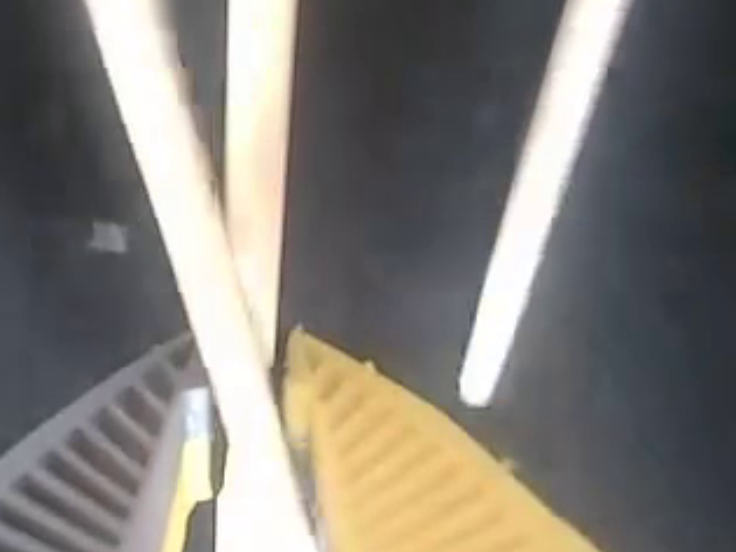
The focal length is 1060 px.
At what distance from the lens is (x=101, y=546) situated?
9.6 centimetres

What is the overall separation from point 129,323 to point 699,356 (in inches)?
3.43

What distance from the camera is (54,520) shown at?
9.7 cm

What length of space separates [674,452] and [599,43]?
0.077 m

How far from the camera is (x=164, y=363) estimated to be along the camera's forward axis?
12.1 cm

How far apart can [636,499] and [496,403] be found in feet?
0.116

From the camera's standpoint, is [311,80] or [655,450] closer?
[311,80]

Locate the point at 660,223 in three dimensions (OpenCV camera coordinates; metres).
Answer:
(0.041, -0.008, 0.151)

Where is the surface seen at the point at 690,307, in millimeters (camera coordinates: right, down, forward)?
(48, 5, 162)

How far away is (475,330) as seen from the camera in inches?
6.20

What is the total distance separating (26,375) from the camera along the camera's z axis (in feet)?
0.484

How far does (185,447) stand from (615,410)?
82 mm

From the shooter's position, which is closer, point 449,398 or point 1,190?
point 1,190

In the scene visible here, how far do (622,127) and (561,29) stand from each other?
0.058 ft

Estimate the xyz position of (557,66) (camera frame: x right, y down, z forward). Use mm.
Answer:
(24, -27, 135)

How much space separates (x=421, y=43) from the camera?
130mm

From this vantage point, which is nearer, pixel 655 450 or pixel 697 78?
pixel 697 78

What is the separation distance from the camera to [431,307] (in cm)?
15.4

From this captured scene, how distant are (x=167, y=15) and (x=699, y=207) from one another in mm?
79

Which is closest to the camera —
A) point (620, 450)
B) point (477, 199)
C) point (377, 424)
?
point (377, 424)

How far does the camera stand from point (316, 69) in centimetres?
12.9

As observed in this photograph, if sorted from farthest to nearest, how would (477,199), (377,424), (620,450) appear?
(620,450), (477,199), (377,424)

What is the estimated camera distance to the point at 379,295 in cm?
15.1
